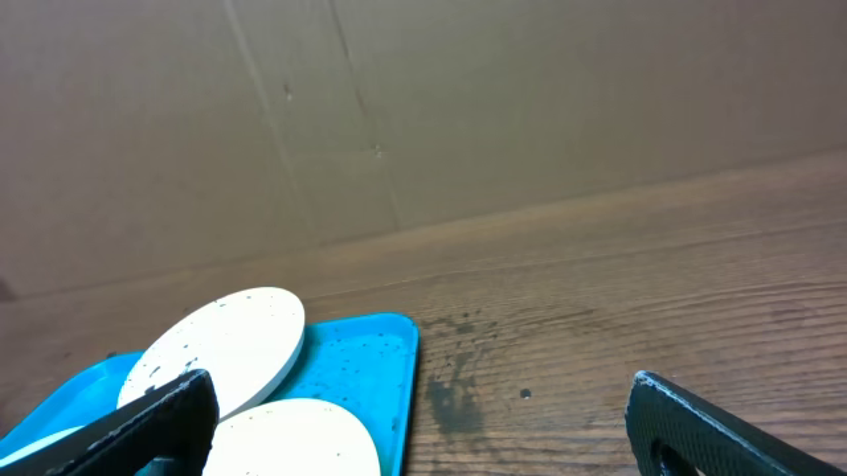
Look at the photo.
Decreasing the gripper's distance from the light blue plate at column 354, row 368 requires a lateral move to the left.
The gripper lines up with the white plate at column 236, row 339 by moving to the left.
